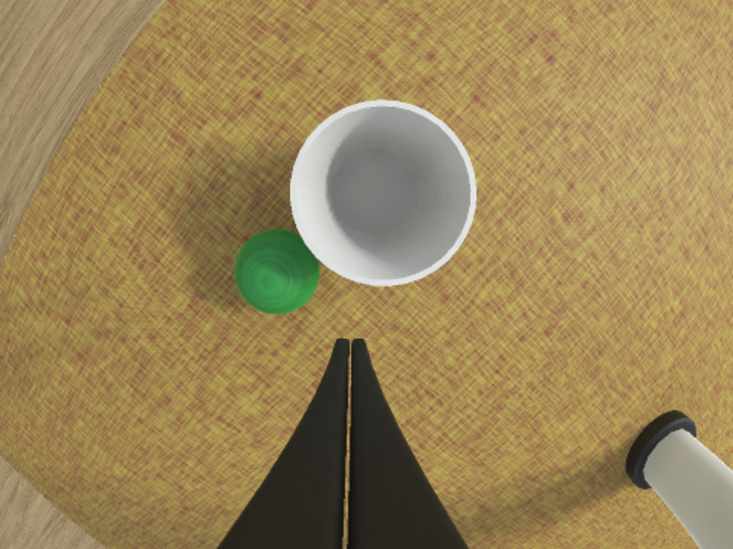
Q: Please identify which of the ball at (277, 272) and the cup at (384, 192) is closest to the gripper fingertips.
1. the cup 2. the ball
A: 2. the ball
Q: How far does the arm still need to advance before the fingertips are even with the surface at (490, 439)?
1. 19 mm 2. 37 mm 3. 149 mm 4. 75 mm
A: 3. 149 mm
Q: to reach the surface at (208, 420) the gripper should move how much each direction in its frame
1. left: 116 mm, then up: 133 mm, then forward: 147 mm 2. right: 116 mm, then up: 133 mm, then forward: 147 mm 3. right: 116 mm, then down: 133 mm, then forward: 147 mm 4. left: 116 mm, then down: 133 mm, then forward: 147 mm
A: 4. left: 116 mm, then down: 133 mm, then forward: 147 mm
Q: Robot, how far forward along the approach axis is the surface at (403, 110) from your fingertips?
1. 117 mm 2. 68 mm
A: 2. 68 mm
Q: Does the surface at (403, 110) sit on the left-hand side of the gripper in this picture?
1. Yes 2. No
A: 2. No
